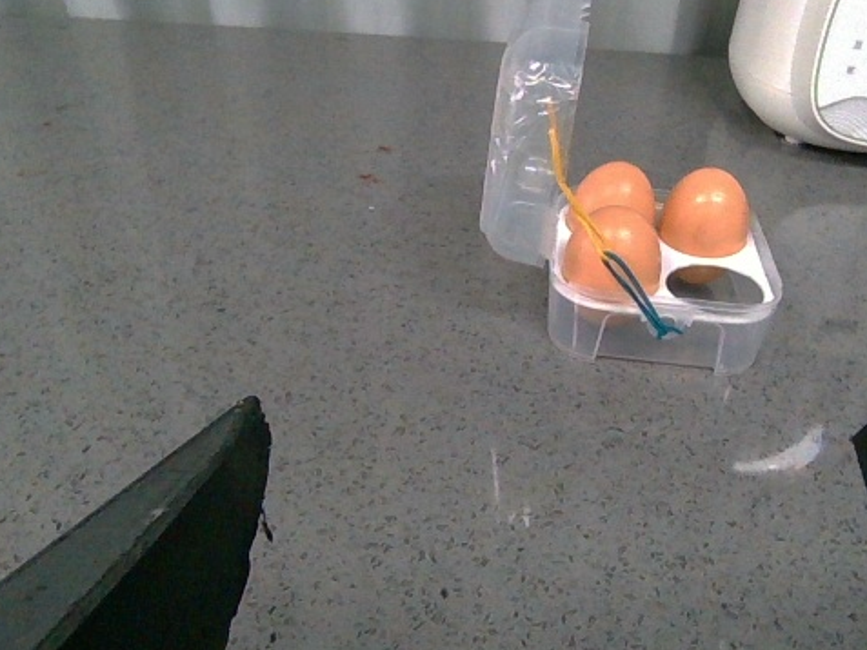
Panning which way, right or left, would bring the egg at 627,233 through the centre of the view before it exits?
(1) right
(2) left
(1)
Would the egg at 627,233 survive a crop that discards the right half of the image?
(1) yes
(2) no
(2)
